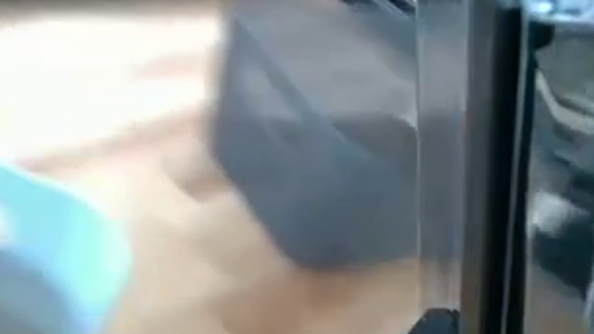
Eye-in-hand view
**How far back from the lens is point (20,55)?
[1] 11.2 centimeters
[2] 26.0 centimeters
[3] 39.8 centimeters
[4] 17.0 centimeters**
[3] 39.8 centimeters

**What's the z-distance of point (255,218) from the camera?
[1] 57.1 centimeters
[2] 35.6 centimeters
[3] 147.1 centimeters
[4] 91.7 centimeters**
[2] 35.6 centimeters

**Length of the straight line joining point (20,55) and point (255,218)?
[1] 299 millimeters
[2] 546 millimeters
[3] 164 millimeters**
[3] 164 millimeters

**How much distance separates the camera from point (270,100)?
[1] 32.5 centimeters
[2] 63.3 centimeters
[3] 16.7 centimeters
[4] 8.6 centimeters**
[1] 32.5 centimeters

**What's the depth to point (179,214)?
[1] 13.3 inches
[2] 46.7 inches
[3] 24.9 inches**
[1] 13.3 inches

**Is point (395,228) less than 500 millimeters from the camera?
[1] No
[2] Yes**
[2] Yes

